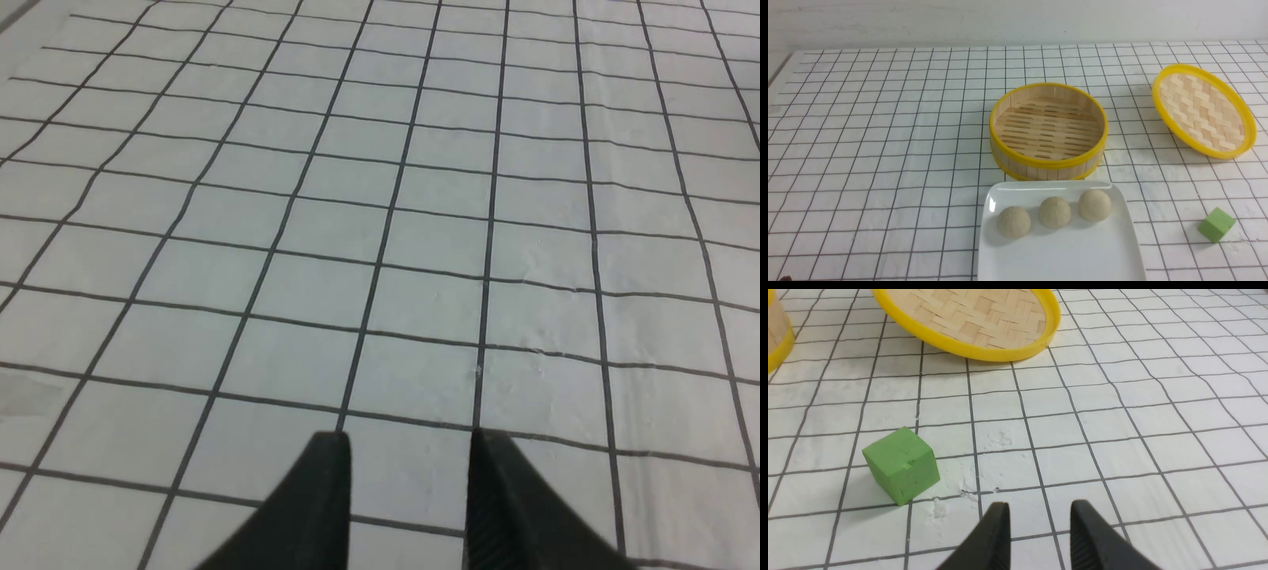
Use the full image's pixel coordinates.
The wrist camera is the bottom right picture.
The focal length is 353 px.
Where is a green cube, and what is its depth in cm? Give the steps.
Pixel: (901, 465)
Edges: (884, 436), (922, 492)
Span in pixels = √((922 − 884)² + (492 − 436)²) = 68 px
Actual span ≈ 4.7 cm
Distance = focal length × actual span ÷ span in pixels = 353 × 4.7 ÷ 68 = 24.4 cm
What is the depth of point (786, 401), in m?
0.325
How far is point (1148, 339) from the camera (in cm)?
42.9
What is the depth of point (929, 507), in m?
0.249
